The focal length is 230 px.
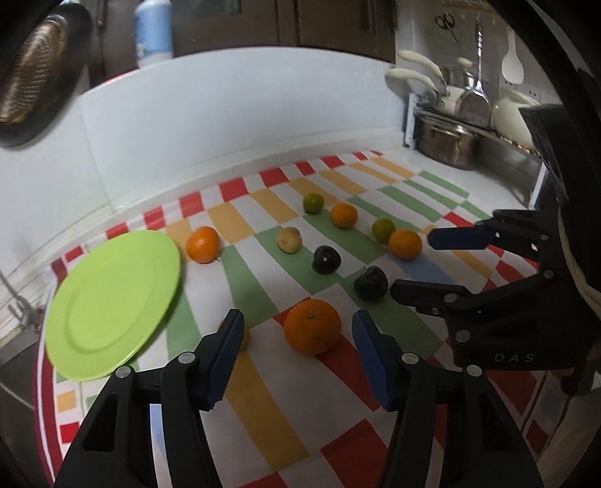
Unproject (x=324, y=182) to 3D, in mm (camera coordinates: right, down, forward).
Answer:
(44, -122, 375)

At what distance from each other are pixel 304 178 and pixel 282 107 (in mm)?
139

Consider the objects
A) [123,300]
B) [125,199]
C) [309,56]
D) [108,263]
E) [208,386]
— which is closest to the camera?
[208,386]

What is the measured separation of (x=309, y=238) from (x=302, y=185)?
0.474 ft

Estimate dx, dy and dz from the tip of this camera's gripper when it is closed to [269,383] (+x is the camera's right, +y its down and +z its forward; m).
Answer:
(-0.020, 0.056, 0.014)

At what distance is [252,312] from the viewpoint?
0.630 ft

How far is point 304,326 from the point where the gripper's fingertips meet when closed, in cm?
2.1

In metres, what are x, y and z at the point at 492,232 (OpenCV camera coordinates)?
(0.142, -0.016, 0.124)

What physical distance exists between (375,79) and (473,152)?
0.31 metres

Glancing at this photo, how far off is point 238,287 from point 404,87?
0.65 m

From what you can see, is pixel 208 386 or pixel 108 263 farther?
pixel 108 263

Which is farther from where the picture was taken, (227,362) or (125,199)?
(125,199)

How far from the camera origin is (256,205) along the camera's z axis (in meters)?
0.33

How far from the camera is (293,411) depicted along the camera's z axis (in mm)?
128

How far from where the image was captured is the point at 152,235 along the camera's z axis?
25.6cm

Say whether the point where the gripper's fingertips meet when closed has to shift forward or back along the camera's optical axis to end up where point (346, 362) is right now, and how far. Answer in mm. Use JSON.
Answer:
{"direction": "forward", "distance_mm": 23}

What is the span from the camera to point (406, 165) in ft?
1.42

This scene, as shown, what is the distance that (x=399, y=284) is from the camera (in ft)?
0.43

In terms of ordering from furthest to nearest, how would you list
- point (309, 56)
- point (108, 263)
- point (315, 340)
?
point (309, 56)
point (108, 263)
point (315, 340)

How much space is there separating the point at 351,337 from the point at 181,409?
5.61 inches

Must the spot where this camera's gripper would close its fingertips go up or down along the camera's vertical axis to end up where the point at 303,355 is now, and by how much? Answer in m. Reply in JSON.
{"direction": "down", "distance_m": 0.040}

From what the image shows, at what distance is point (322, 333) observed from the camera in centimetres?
14.6

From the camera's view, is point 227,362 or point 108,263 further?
point 108,263

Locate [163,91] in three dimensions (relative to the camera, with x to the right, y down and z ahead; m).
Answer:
(-0.193, -0.234, 0.227)

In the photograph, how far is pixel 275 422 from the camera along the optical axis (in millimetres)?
123

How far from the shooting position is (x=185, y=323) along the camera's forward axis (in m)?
0.18

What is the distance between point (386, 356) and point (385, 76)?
611 millimetres
